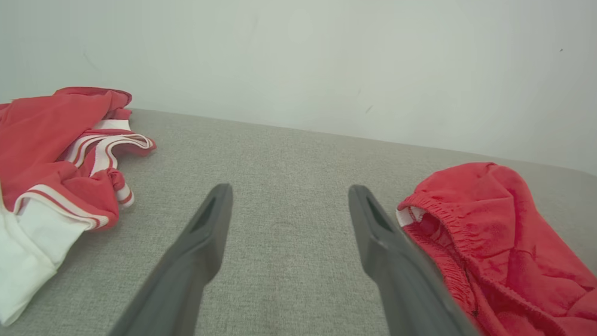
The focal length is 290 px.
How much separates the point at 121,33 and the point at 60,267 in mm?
524

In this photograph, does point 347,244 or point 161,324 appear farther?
point 347,244

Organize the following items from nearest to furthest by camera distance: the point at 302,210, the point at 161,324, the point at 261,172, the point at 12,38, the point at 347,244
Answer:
the point at 161,324 → the point at 347,244 → the point at 302,210 → the point at 261,172 → the point at 12,38

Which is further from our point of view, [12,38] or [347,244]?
[12,38]

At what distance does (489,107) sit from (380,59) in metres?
0.295

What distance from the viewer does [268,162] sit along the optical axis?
0.343 metres

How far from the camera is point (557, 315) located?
0.204 metres

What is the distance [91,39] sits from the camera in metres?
0.550

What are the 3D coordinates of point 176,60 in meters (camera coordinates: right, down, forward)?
(-0.243, -0.216, 0.584)

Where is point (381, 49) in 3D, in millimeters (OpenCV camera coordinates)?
(170, -241, 617)

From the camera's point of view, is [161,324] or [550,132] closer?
[161,324]

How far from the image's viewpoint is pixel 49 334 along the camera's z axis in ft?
0.498

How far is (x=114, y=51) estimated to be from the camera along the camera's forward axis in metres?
0.564

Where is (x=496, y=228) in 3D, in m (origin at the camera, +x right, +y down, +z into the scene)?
(0.163, 0.050, 0.244)

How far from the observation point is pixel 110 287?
0.180 metres

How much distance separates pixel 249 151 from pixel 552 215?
374mm

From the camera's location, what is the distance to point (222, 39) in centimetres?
57.6

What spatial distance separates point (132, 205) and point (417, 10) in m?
0.611

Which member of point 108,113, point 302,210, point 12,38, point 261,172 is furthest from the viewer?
point 12,38

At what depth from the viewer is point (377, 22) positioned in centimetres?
59.3

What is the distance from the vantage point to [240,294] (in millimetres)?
194

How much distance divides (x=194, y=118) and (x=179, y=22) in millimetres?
234

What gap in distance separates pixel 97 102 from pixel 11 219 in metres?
0.209
